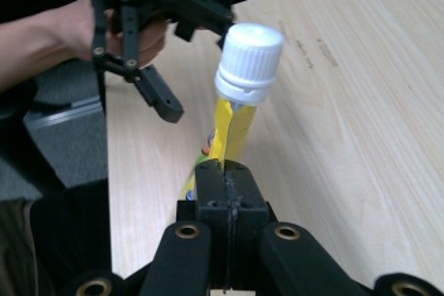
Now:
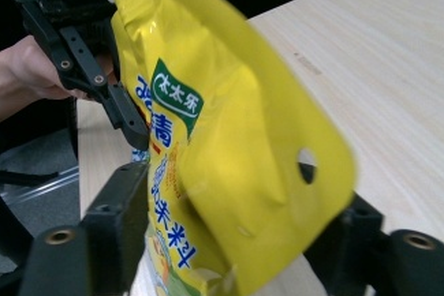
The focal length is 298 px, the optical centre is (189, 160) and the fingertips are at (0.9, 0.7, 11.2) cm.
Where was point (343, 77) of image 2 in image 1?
[356, 73]
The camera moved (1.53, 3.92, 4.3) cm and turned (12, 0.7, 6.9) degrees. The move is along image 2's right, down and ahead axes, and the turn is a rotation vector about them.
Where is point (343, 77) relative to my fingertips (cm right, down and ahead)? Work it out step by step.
In image 1: (356, 73)
Lens distortion: small
With the camera's turn undone = (356, 73) rotated by (-12, -0.7, -6.9) degrees = (337, 120)
Disparity in y = 120 - 77 = 43 px
Pixels from centre = 120 - 160 = -40 px
Depth = (focal length * move down - pixels from centre * move ahead) / disparity = (298 * 3.92 - (-40) * 4.3) / 43 = (1168.16 - (-172)) / 43 = 1340.16 / 43 = 31.2 cm
Right of the camera: about 16.3 cm
Down from the camera: about -8.9 cm
From the fingertips = (right, down, depth) - fingertips = (16.3, -8.9, 31.2) - (0.9, 0.7, 11.2) = (15.4, -9.6, 20.0) cm
Would closing now pinch that exact spot? no
